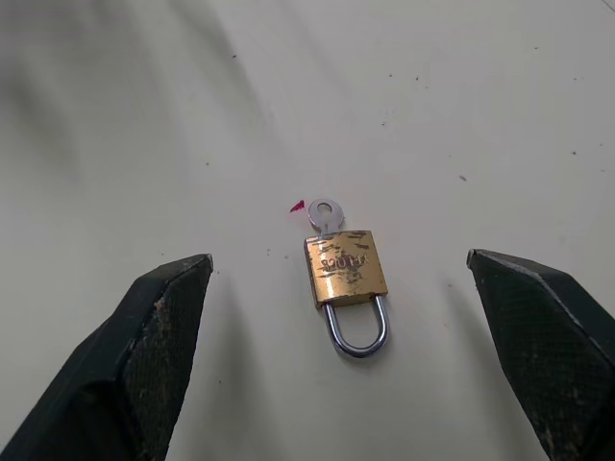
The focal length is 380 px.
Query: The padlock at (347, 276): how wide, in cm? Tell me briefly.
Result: About 2.4 centimeters, judging by the image.
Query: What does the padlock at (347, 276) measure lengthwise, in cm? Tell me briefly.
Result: I'd say 6.1 centimeters.
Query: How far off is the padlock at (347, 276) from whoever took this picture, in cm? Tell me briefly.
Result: I'd estimate 12.6 centimeters.
